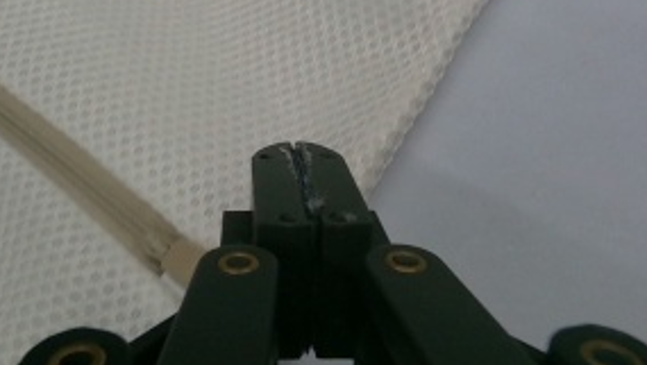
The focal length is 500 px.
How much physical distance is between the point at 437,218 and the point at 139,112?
9.8 centimetres

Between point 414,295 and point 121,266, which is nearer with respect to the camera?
point 414,295

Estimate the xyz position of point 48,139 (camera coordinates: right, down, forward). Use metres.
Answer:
(-0.090, -0.014, 0.152)

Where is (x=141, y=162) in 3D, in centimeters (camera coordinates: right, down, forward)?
(-5.6, -0.6, 14.5)

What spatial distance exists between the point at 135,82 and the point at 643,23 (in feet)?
0.52

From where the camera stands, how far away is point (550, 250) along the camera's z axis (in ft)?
0.44

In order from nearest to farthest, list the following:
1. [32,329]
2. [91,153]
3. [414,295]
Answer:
[414,295] < [32,329] < [91,153]

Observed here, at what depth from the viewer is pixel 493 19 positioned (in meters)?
0.16

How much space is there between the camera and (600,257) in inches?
5.21

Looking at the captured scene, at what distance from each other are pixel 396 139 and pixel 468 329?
90 millimetres

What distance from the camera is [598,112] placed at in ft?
0.49

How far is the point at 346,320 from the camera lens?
0.08m

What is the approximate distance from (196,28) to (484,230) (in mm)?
116

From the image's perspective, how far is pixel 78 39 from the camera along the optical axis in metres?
0.17

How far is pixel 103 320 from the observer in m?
0.12

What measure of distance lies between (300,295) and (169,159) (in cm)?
8.3

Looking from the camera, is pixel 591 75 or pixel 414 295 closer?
pixel 414 295

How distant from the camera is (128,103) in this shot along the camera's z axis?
15.7cm

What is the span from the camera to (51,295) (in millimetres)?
127

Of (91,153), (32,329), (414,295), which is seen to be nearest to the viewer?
(414,295)

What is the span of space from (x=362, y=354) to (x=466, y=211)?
73 mm

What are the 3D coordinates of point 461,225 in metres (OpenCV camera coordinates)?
(0.037, 0.012, 0.139)

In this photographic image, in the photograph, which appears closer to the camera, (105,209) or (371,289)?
(371,289)
